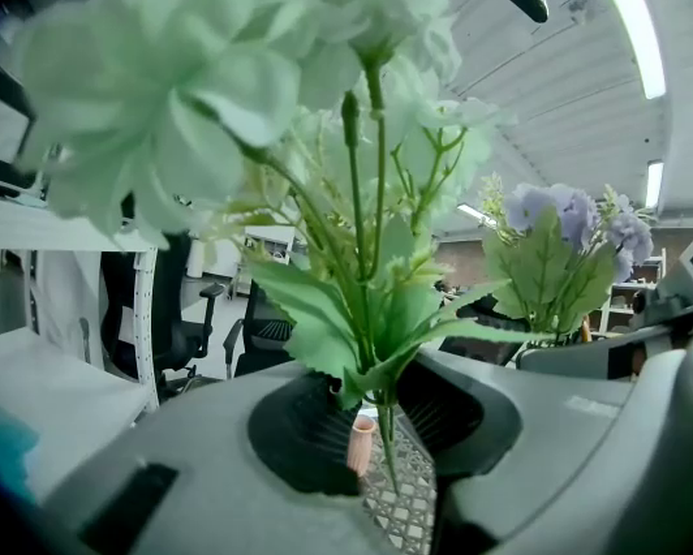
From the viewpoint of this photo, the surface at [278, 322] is 45 inches away.
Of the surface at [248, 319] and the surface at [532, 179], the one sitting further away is the surface at [532, 179].
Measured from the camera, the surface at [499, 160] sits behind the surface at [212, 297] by 33 inches.
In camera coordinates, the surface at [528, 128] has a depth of 49 inches.
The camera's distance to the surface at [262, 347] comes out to 44 inches.
